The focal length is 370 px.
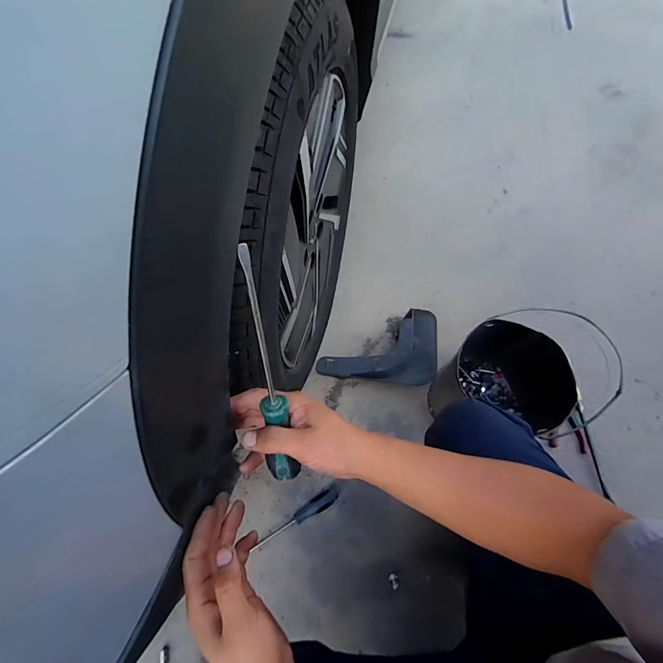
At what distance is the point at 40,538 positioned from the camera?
0.397m

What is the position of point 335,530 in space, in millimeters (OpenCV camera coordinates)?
(9, 419, 775)

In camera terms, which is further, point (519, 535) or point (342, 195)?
point (342, 195)

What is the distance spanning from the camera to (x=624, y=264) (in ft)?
3.878

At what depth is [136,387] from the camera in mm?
184

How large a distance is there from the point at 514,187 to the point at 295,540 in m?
1.298

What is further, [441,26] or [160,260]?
[441,26]

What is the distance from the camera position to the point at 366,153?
1.305 metres

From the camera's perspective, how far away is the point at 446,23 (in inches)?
65.82

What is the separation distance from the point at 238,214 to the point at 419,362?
2.390 feet

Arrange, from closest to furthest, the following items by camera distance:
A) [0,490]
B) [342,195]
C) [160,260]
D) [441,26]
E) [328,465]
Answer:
1. [160,260]
2. [328,465]
3. [0,490]
4. [342,195]
5. [441,26]

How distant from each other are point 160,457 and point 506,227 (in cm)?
139.0

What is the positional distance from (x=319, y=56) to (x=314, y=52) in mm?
16

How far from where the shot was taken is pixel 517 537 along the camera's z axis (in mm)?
328

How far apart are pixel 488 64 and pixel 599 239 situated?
92.9 cm

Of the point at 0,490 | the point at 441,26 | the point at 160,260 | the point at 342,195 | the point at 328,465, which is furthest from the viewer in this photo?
the point at 441,26

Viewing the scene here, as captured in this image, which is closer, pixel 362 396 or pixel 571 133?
pixel 362 396

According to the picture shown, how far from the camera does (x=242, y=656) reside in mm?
282

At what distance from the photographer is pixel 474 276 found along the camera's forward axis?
1103 mm

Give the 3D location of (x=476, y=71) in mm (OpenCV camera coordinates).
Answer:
(608, -1091, 1543)

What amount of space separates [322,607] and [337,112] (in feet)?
3.027

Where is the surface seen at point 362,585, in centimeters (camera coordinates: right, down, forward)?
(6.1, 51.1, 73.9)

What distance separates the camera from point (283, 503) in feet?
2.610
